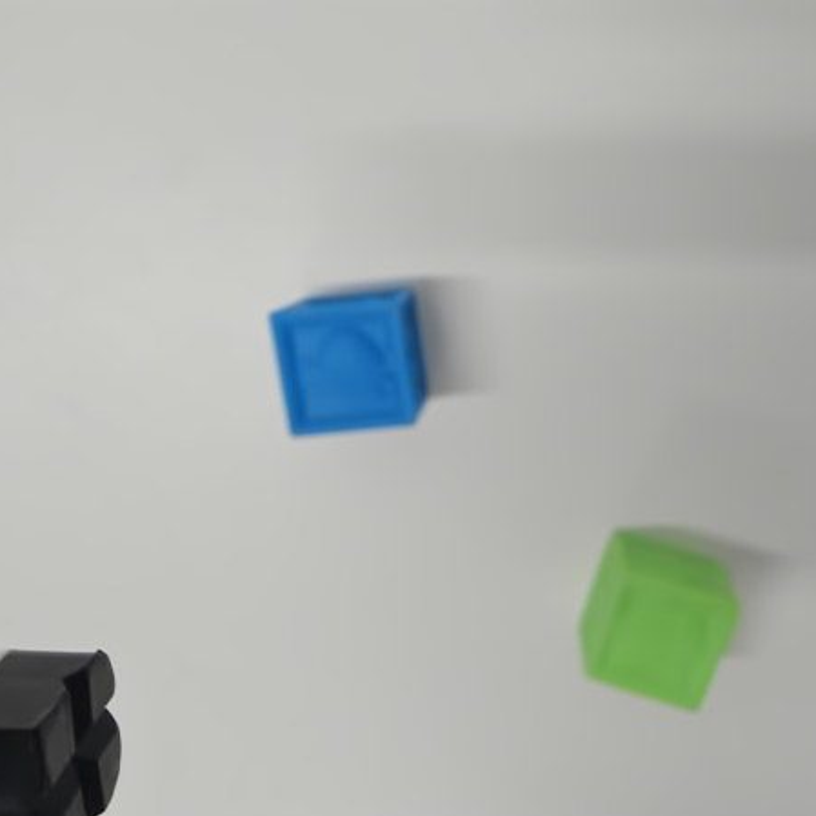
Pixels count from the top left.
<question>Which has less clearance from the photo's bottom edge, the blue cube located at (349, 346) or the green cube located at (660, 616)?
[a] the green cube
[b] the blue cube</question>
<answer>a</answer>
<question>Suppose the green cube located at (660, 616) is centered in the frame; which way should the camera turn to center the blue cube located at (349, 346) instead, left or right?
[a] right
[b] left</question>
<answer>b</answer>
<question>If this photo were rotated a quarter turn anticlockwise, which part would the green cube located at (660, 616) end up in, bottom or top?
[a] bottom
[b] top</question>
<answer>b</answer>
